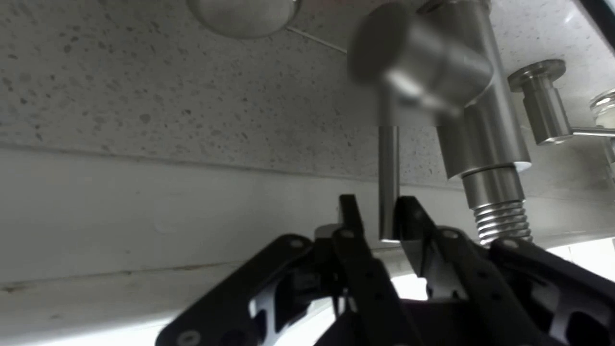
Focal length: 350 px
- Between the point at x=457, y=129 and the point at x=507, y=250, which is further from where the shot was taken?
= point at x=457, y=129
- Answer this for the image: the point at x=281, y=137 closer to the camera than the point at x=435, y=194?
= Yes.
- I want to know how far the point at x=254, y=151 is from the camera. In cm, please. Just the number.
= 19.5
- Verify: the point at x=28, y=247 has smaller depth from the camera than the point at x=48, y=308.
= No.
